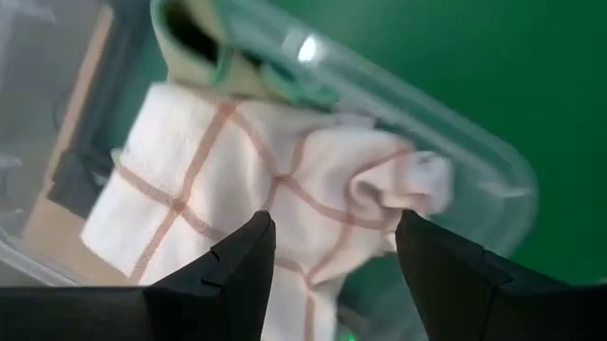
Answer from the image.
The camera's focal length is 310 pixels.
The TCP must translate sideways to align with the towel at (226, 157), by 5.6cm left.
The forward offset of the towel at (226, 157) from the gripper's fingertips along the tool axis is 6.9cm.
